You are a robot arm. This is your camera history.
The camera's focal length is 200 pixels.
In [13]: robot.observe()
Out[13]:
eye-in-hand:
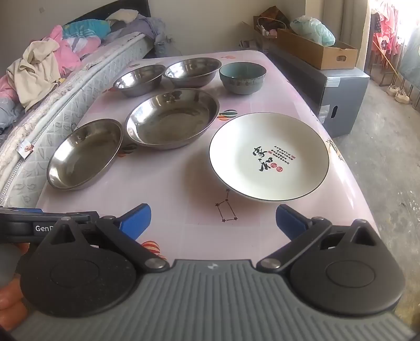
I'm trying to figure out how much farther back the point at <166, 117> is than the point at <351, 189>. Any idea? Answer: 16.2 cm.
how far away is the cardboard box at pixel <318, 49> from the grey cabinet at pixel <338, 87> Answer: 19.5 cm.
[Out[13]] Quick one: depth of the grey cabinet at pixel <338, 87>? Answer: 73.2 cm.
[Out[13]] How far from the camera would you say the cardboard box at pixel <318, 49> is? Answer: 68.3 cm.
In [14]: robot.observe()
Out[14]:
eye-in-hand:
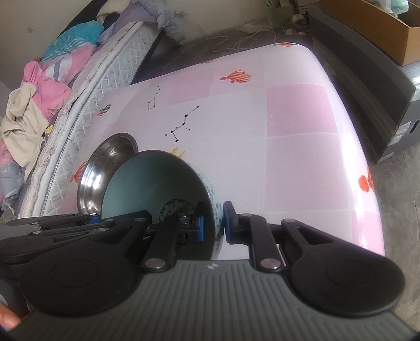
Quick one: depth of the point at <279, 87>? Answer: 28.3 cm.
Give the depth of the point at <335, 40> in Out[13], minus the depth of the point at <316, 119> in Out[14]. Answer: 52.6 cm.
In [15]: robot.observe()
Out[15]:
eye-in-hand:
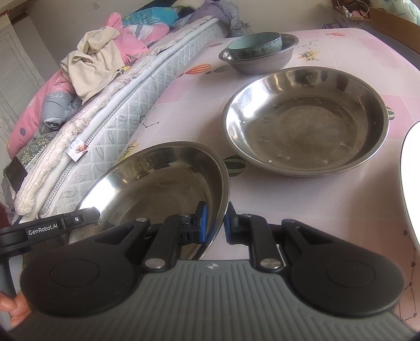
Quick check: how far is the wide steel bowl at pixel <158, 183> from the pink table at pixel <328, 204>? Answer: 17.2 cm.
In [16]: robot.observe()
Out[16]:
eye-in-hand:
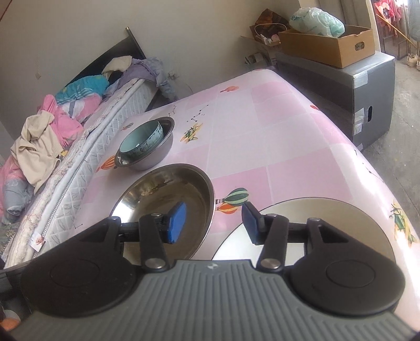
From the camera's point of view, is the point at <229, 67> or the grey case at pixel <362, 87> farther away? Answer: The point at <229, 67>.
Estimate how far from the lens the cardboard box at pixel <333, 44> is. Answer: 50.3 cm.
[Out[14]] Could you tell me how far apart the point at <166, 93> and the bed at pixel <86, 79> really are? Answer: 63.8 cm.
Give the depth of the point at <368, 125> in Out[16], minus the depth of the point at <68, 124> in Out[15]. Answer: 18.8 cm.
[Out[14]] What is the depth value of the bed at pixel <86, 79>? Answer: 73.1 cm.
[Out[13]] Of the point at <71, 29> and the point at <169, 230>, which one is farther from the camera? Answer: The point at <71, 29>.
